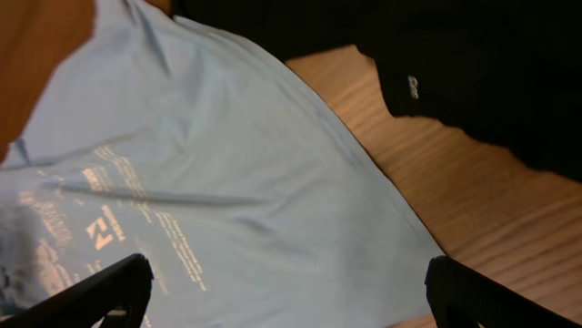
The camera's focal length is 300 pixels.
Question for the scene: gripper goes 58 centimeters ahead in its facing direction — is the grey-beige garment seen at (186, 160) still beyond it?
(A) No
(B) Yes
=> A
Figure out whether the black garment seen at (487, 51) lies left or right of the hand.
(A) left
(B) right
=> B
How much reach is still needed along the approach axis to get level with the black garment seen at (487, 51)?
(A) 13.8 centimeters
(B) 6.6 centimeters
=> A
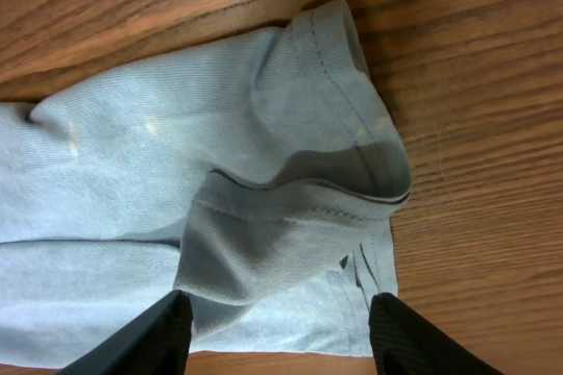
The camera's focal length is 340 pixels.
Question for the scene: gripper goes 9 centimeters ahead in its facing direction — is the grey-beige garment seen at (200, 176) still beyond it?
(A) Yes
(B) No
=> B
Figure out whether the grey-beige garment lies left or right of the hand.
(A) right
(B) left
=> B
